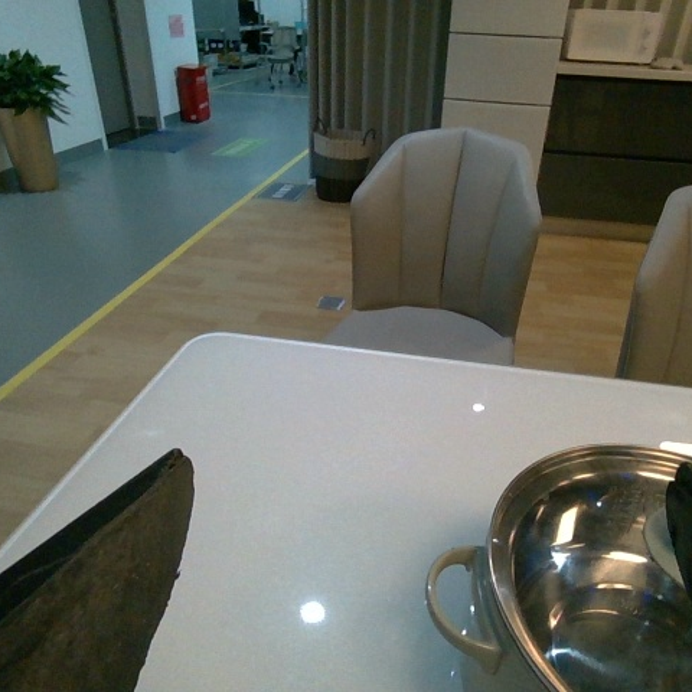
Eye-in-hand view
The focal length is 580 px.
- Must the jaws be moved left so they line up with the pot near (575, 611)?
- no
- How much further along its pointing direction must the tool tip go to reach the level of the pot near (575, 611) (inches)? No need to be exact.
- 8 inches
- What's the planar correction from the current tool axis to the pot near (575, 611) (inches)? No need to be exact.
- 5 inches to the right, then 12 inches down
